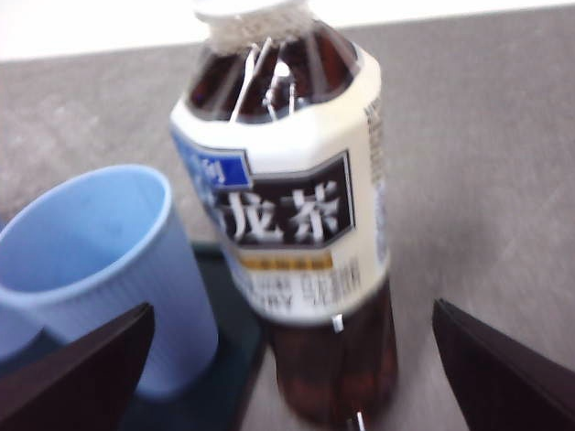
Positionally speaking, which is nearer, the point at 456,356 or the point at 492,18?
the point at 456,356

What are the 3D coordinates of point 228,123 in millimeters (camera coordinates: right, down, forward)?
(-14, -22, 97)

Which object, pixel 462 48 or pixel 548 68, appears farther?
pixel 462 48

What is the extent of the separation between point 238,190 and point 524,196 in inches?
10.37

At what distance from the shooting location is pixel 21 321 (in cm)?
26.9

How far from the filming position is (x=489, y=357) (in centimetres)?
9.1

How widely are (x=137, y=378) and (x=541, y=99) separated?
0.405 metres

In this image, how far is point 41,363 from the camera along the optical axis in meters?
0.087

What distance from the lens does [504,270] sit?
0.833 feet

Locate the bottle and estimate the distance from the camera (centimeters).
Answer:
[295,217], 10.4 centimeters

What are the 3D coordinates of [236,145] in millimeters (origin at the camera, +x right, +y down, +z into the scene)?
(-12, -16, 96)

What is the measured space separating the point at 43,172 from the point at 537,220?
0.469m

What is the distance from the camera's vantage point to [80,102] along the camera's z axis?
0.569 m

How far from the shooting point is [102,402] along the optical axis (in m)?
0.097

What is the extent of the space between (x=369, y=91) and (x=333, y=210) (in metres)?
0.030

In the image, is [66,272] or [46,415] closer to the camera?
[46,415]

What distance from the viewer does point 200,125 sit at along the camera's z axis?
103 mm

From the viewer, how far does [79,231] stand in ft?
0.726
